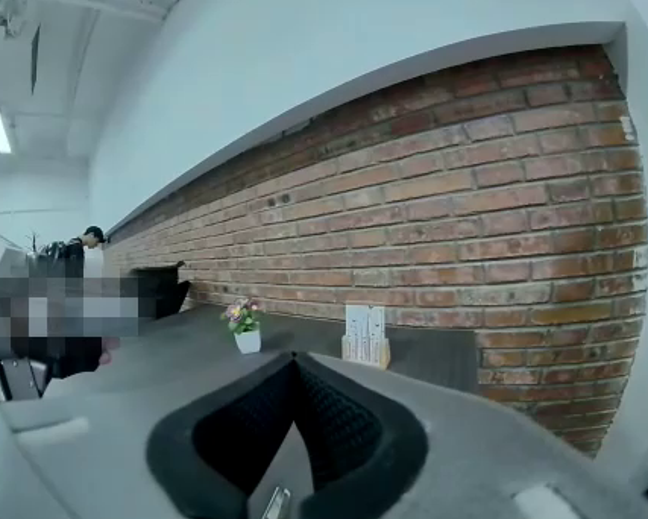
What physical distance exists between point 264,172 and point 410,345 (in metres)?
0.747

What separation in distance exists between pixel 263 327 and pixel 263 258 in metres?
0.268

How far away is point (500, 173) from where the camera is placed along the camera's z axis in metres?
0.462

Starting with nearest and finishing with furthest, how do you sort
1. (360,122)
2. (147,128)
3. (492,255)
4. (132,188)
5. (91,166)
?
(492,255) < (360,122) < (147,128) < (132,188) < (91,166)

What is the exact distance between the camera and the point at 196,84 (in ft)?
2.526

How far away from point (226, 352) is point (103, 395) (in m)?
0.343

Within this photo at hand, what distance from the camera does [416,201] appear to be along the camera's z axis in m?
0.576

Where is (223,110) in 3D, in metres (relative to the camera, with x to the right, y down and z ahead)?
(-0.361, -0.555, 0.701)

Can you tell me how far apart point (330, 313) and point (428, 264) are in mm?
353

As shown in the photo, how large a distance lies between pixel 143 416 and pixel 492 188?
0.900 m

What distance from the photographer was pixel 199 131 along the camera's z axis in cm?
79.5

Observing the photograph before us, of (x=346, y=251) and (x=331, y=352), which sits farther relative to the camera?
(x=346, y=251)

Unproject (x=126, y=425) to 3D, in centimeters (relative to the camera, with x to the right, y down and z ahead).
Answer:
(-35.9, 32.6, 29.0)

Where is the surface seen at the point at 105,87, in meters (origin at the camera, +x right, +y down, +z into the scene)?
(-2.448, -1.967, 1.513)

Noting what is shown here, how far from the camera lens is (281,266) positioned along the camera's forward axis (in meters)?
0.846

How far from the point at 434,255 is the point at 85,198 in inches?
186.17

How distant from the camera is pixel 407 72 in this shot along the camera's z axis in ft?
1.448

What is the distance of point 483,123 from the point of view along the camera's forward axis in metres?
0.454

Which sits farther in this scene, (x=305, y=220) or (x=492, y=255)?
(x=305, y=220)

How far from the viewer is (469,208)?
1.688ft

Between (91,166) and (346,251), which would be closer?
(346,251)

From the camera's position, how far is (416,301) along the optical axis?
61.8cm

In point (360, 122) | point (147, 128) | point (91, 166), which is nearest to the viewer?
point (360, 122)
